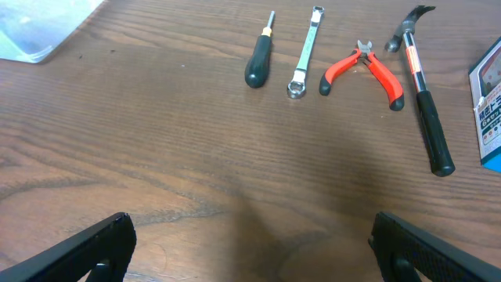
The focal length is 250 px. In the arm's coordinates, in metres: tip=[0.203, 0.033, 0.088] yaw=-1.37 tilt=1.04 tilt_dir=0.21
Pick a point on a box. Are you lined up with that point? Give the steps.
Box: at (486, 70)
Going straight down, the gripper lands at: (251, 272)
Offset right in the picture ≈ 0.235 m
Offset up in the picture ≈ 0.177 m
Picture right, in the arm's axes = (cos(yaw), sin(yaw)) = (cos(-1.37), sin(-1.37)) = (0.199, -0.980)
Picture up, in the arm's axes = (-sin(yaw), cos(yaw)) = (0.980, 0.199)
Move = offset right × picture right + offset up × picture up = 0.235 × (0.199, -0.980) + 0.177 × (0.980, 0.199) = (0.220, -0.195) m
Target = tip + move = (0.203, 0.033) + (0.220, -0.195) = (0.423, -0.162) m
Length of the move = √(0.220² + (-0.195)²) = 0.294 m
Lined up (within 0.02 m)? 0.294 ≥ 0.02, so no
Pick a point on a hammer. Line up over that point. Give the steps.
Hammer: at (441, 160)
Going straight down, the gripper lands at: (251, 272)
Offset right in the picture ≈ 0.158 m
Offset up in the picture ≈ 0.081 m
Picture right, in the arm's axes = (cos(yaw), sin(yaw)) = (cos(-1.37), sin(-1.37)) = (0.199, -0.980)
Picture up, in the arm's axes = (-sin(yaw), cos(yaw)) = (0.980, 0.199)
Move = offset right × picture right + offset up × picture up = 0.158 × (0.199, -0.980) + 0.081 × (0.980, 0.199) = (0.111, -0.139) m
Target = tip + move = (0.203, 0.033) + (0.111, -0.139) = (0.314, -0.106) m
Length of the move = √(0.111² + (-0.139)²) = 0.178 m
Already lined up (within 0.02 m)? 0.178 ≥ 0.02, so no
